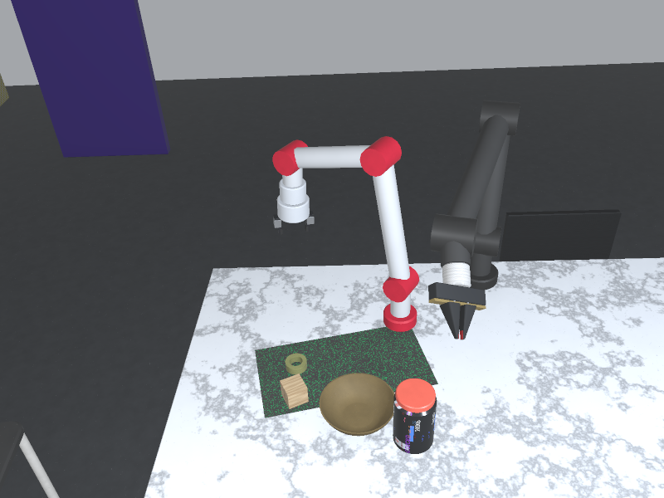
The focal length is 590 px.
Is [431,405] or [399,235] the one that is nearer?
[431,405]

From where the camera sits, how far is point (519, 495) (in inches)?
44.35

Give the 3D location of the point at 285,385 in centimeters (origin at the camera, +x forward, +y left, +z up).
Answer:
(131.5, 10.5, -30.5)

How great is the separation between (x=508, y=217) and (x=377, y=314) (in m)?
1.46

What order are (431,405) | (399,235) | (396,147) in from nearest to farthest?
(431,405) → (396,147) → (399,235)

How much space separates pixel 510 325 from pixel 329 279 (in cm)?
51.4

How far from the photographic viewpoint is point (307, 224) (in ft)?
5.16

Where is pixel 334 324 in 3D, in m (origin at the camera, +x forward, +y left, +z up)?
(1.543, -0.005, -0.197)

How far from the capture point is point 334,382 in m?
1.32

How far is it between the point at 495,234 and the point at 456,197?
300mm

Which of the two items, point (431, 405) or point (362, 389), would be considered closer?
point (431, 405)

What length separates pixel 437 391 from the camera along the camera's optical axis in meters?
1.34

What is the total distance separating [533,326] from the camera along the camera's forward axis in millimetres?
1504

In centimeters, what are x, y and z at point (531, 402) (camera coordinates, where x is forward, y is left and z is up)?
(130.6, -44.3, -34.2)

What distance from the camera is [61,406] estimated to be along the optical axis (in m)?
2.41

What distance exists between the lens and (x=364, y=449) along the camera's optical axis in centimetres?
122.6

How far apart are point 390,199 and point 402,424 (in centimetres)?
48.7

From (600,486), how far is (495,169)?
755 mm

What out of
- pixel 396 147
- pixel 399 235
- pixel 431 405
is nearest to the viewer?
pixel 431 405

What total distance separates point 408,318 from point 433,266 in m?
0.28

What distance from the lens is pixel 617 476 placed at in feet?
3.78

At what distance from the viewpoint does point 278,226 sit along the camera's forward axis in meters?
1.56

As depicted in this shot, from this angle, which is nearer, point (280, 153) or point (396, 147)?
point (396, 147)
